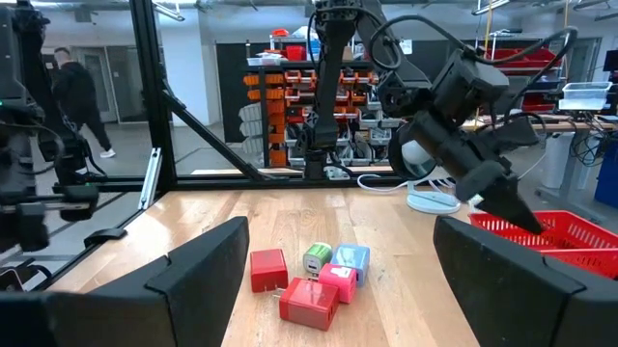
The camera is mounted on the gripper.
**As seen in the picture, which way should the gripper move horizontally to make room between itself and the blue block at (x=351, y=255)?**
left

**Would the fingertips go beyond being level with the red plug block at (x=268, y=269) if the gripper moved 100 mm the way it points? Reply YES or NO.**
NO

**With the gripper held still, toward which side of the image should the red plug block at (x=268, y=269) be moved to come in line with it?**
right

